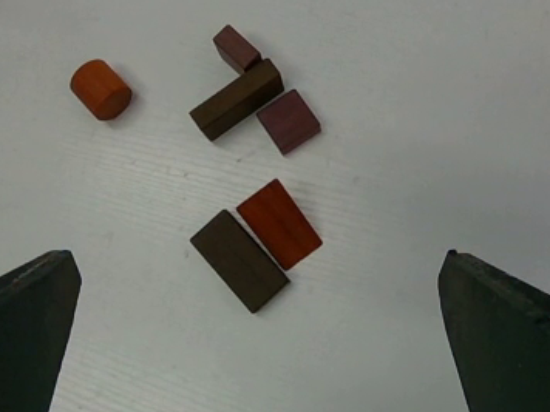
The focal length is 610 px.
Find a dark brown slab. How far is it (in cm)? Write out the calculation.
Position in the image: (223, 243)
Opposite edges: (207, 225), (271, 297)
Apparent size = sqrt((271 - 207)**2 + (297 - 225)**2) = 96 px
True size ~ 5.7 cm
Depth = focal length * true size / apparent size = 610 * 5.7 / 96 = 36.2 cm
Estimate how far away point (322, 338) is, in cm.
36.2
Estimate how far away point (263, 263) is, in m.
0.362
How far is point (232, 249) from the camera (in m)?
0.366
